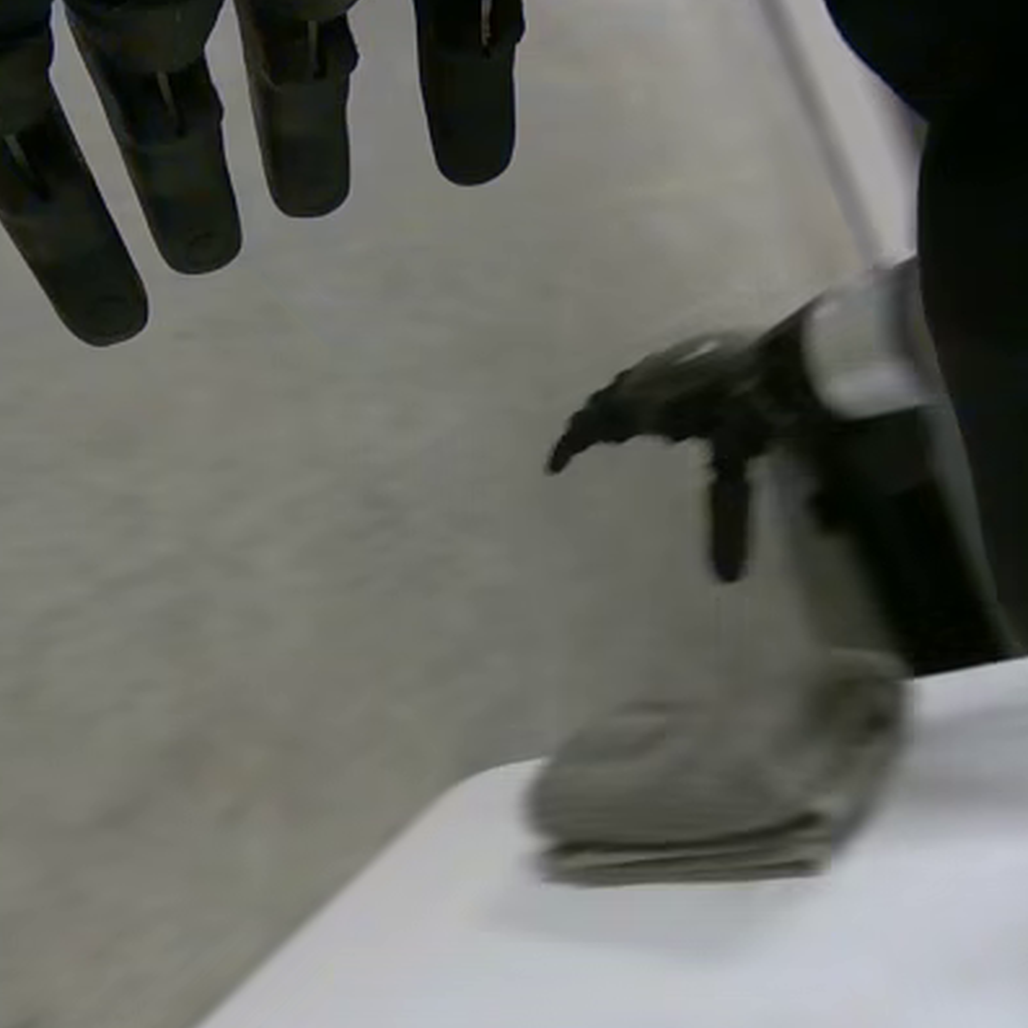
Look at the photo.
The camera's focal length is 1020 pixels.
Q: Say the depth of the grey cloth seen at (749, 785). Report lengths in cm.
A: 52.2 cm
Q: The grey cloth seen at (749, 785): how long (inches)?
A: 8.7 in
